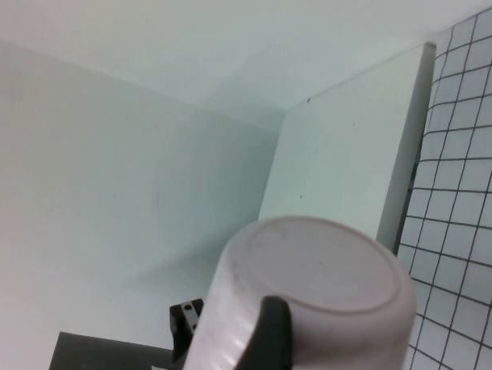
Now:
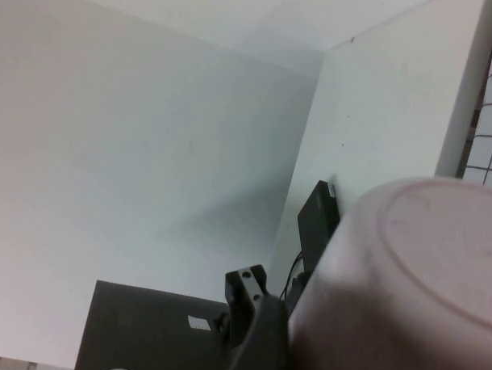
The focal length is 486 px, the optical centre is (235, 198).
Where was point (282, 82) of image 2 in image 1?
[246, 137]
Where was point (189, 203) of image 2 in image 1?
[155, 253]
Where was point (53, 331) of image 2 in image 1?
out of view
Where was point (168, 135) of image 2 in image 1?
[135, 186]
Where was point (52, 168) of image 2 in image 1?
[18, 218]
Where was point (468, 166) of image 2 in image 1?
[407, 215]
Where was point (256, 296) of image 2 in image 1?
[194, 325]
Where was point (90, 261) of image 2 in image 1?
[53, 312]
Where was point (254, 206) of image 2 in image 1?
[220, 255]
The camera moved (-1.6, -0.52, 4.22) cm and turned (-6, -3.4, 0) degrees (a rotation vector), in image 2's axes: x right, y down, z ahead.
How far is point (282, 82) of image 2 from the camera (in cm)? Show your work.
In image 1: (246, 137)
Lens distortion: small
Without the rotation = (246, 137) rotated by (6, 3.4, 0) degrees = (275, 84)
Parallax in x = 275 - 282 = -7 px, too small to triangulate
Depth ≈ 142.0 cm
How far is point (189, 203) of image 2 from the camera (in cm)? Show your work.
In image 1: (155, 253)
Lens distortion: small
Without the rotation = (155, 253) rotated by (6, 3.4, 0) degrees = (185, 202)
Parallax in x = 185 - 189 = -4 px, too small to triangulate
Depth ≈ 142.0 cm
